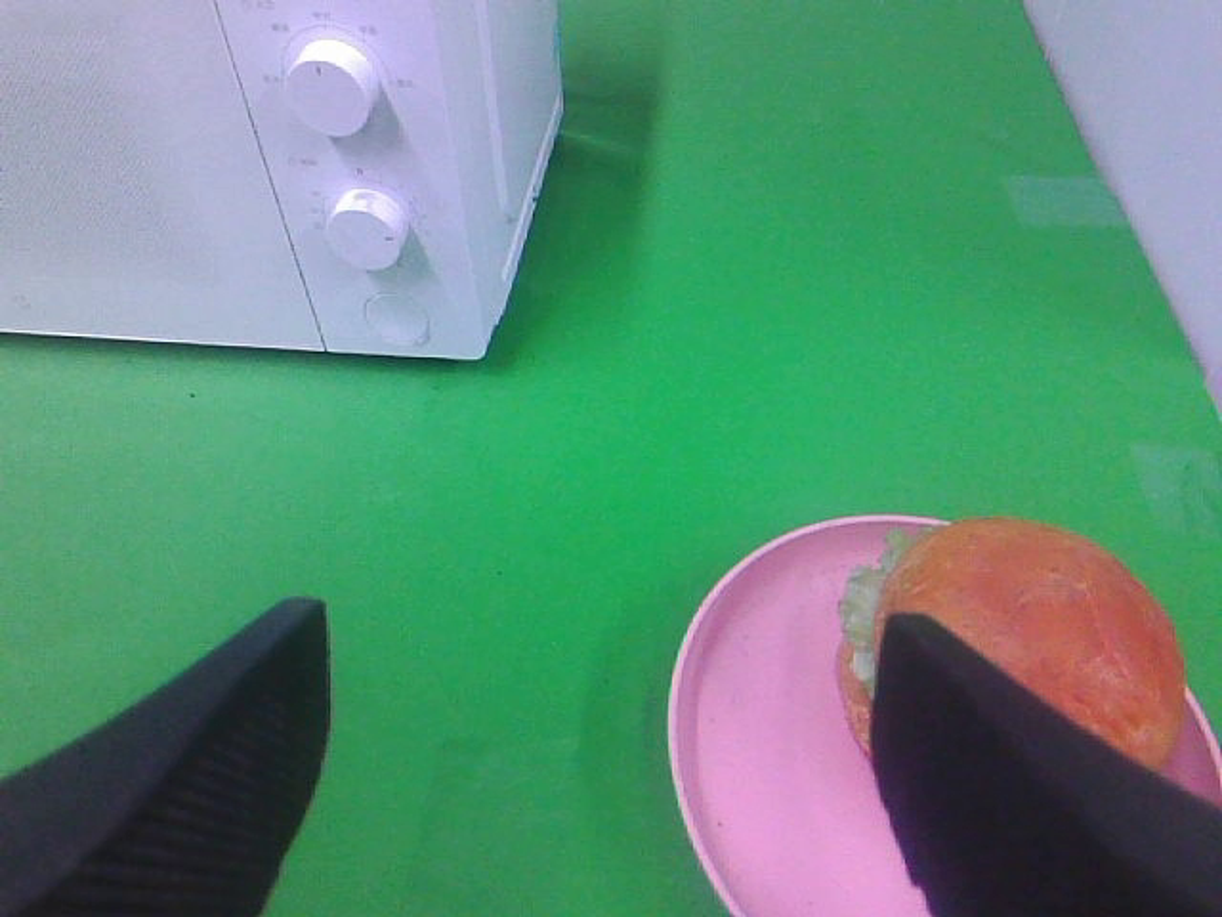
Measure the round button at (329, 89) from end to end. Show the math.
Physical size ~ 3.8 cm
Opposite edges: (311, 127), (351, 47)
Apparent size = sqrt((351 - 311)**2 + (127 - 47)**2) = 89 px
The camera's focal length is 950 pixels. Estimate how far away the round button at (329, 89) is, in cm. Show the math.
Depth = focal length * physical size / apparent size = 950 * 3.8 / 89 = 40.6 cm
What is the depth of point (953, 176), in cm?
67.9
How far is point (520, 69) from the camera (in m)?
0.567
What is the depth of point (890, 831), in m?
0.372
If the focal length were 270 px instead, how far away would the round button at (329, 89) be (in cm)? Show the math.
Depth = focal length * physical size / apparent size = 270 * 3.8 / 89 = 11.5 cm
